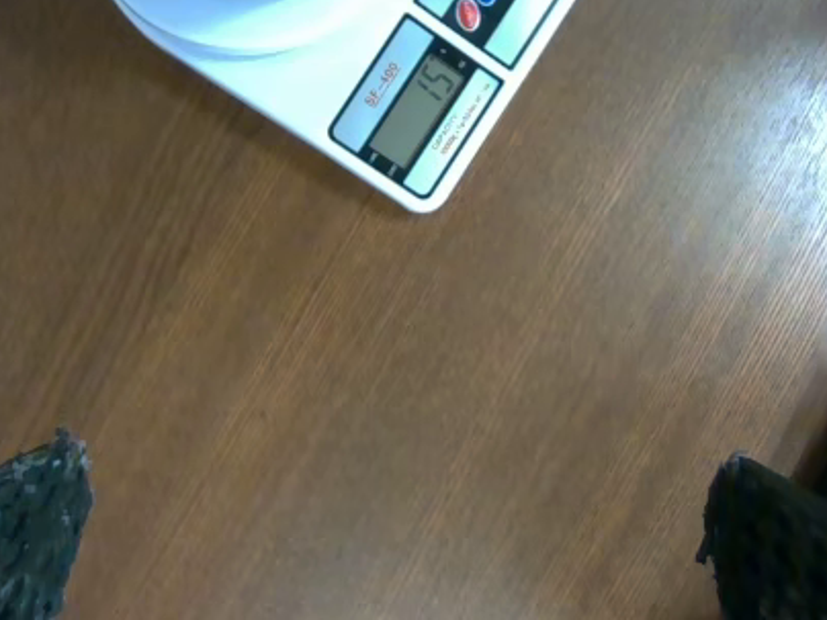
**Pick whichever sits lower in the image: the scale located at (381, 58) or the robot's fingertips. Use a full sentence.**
In the image, the robot's fingertips appear lower than the scale located at (381, 58).

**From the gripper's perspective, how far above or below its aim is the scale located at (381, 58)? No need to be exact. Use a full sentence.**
From the hand camera's perspective, the scale is offset from the gripper centerline by 2 cm up.

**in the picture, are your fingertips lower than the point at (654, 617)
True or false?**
False.

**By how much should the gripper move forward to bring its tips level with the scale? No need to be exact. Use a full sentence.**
Looking down the gripper's axis, the fingertips are behind the scale by 24 cm.

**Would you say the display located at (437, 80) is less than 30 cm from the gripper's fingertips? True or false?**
true

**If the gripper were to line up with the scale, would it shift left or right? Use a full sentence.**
With the gripper as reference, the scale sits to the left.

